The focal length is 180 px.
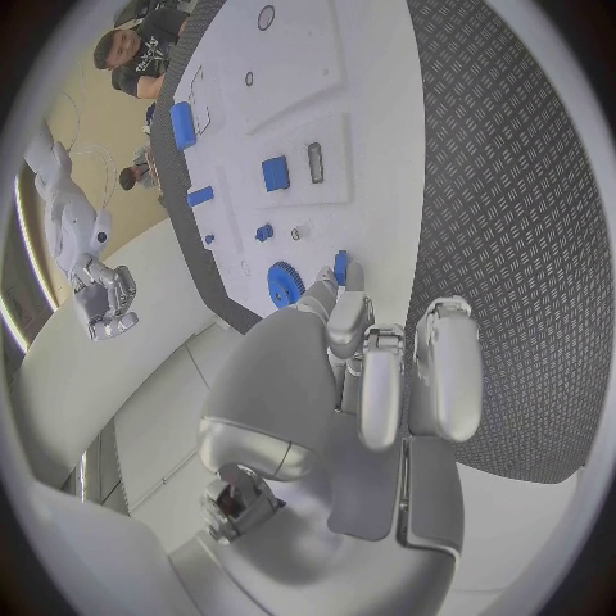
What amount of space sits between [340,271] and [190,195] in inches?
8.12

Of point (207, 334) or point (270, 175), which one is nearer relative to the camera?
point (270, 175)

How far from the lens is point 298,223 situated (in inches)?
6.17

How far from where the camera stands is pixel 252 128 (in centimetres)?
12.5

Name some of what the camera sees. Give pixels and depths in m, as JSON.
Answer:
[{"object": "blue gear", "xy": [280, 281], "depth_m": 0.199}]

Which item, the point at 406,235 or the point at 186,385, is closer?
the point at 406,235

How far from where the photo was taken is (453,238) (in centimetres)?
9.0

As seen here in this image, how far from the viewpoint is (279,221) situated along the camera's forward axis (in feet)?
0.557

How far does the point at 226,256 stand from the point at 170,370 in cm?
126.2

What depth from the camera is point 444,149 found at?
0.068 metres

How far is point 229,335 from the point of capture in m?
1.276

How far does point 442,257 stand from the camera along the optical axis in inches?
3.96

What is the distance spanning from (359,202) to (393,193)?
0.025m

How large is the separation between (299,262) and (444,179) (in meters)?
0.144

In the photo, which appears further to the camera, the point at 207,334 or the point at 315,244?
the point at 207,334

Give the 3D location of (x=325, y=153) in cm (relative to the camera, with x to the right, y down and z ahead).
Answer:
(1.1, -9.0, 10.6)

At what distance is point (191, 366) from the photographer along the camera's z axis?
41.74 inches

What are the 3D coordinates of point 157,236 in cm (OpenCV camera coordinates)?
(-102.9, -39.5, 86.6)
